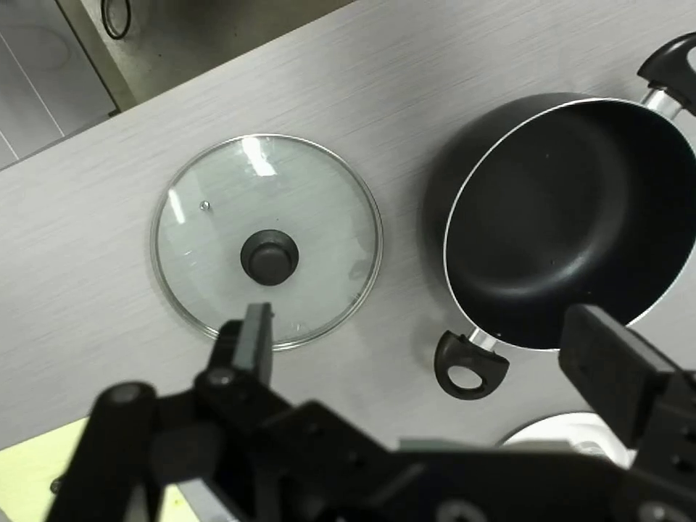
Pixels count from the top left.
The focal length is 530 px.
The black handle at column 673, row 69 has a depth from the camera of 47.2 centimeters.
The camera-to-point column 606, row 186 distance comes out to 59.0 centimeters.
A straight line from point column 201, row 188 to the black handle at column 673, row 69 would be 44.3 centimeters long.
